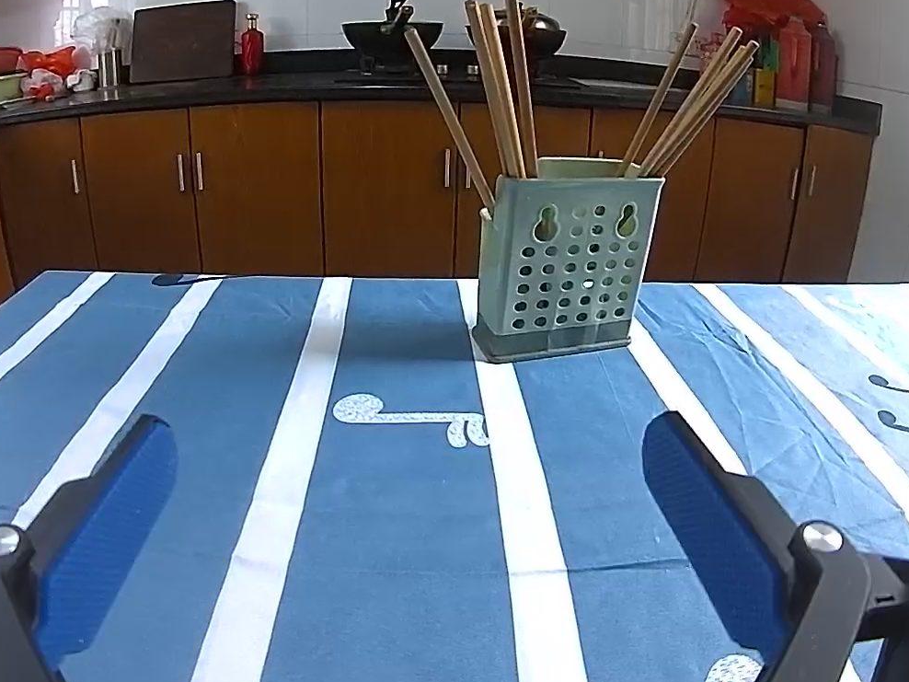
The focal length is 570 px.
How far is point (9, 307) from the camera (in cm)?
46.8
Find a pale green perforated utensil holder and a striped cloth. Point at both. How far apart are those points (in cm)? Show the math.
Pale green perforated utensil holder: pixel (564, 239), depth ≈ 39.5 cm
Striped cloth: pixel (411, 600), depth ≈ 22.3 cm
Gap in the image plane ≈ 20.1 cm
Depth gap = 39.5 − 22.3 = 17.2 cm
Distance = √(gap in the image plane² + depth gap²) = √(20.1² + 17.2²) = 26.5 cm
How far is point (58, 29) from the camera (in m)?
1.87
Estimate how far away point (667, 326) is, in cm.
48.0
